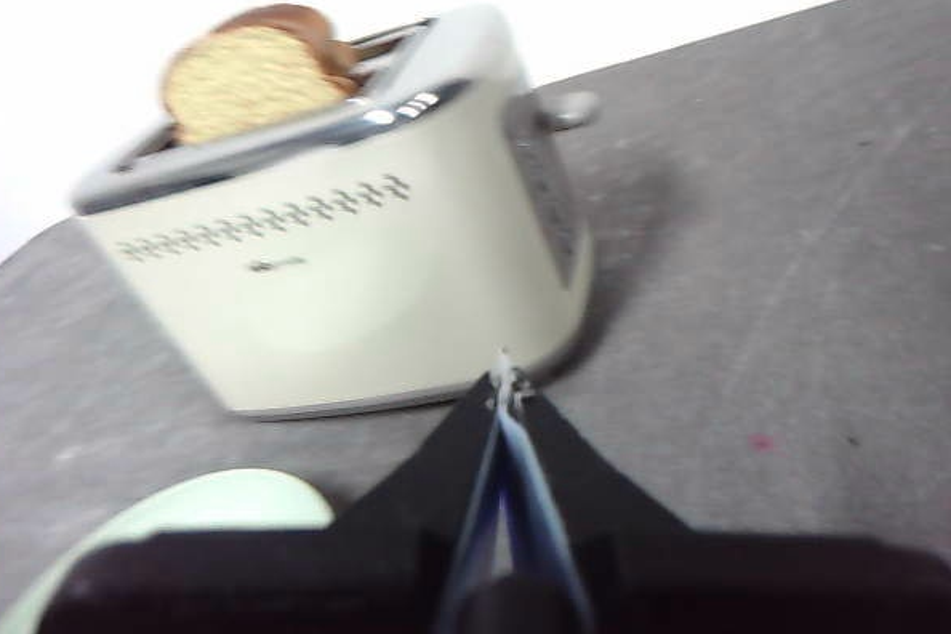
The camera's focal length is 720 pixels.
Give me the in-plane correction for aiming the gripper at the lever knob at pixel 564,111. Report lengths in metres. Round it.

right 0.03, up 0.00

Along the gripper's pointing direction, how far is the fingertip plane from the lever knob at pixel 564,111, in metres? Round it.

0.28

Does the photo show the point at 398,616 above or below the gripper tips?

below

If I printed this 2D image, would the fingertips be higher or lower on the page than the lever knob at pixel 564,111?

lower

